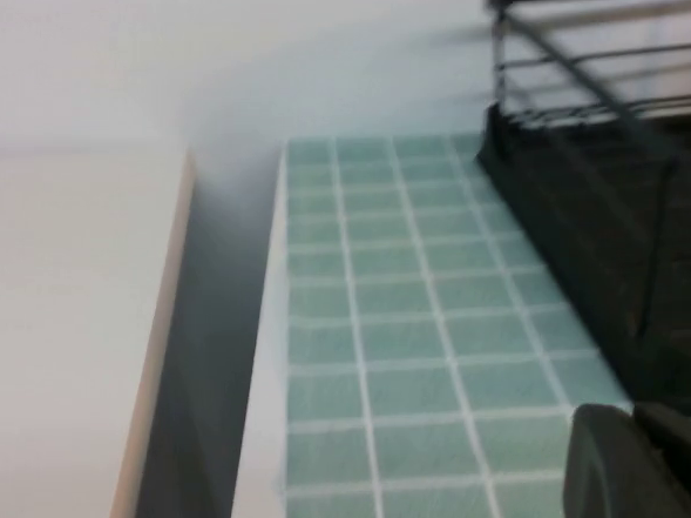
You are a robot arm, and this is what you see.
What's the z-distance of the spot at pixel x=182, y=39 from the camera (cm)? about 60.5 cm
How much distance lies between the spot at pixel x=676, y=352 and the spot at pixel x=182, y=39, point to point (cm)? about 45.9 cm
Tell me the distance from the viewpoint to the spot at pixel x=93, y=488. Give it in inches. about 12.9 in
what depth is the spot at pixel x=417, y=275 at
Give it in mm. about 457 mm
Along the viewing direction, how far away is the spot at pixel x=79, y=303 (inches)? about 18.0 in
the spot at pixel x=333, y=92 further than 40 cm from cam yep
